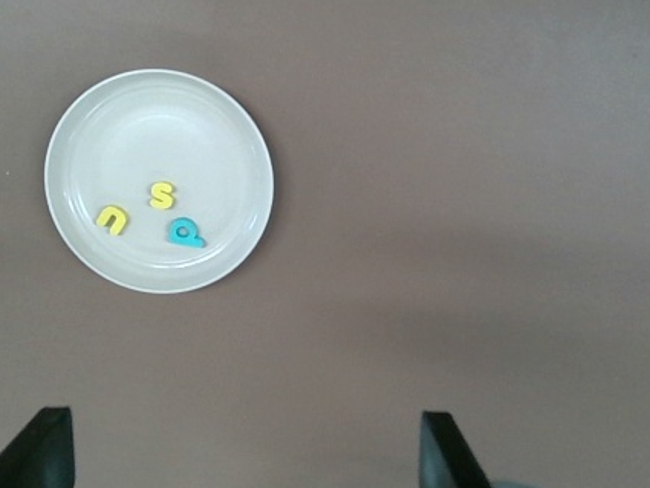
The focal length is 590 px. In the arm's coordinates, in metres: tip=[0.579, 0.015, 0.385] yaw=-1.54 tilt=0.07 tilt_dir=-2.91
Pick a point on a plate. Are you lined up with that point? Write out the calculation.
Plate: at (159, 175)
Spot straight below the gripper: (268, 199)
Offset right in the image ≈ -0.097 m
Offset up in the image ≈ 0.021 m
Image right, in the arm's axes = (cos(yaw), sin(yaw)) = (cos(-1.54), sin(-1.54)) = (0.031, -1.000)
Image up, in the arm's axes = (-sin(yaw), cos(yaw)) = (1.000, 0.031)
Move = offset right * image right + offset up * image up = -0.097 * (0.031, -1.000) + 0.021 * (1.000, 0.031) = (0.018, 0.098) m
New position = tip + move = (0.579, 0.015) + (0.018, 0.098) = (0.597, 0.113) m
Length of the move = sqrt(0.018^2 + 0.098^2) = 0.100 m
Lined up (within 0.02 m)? 0.100 >= 0.02, so no
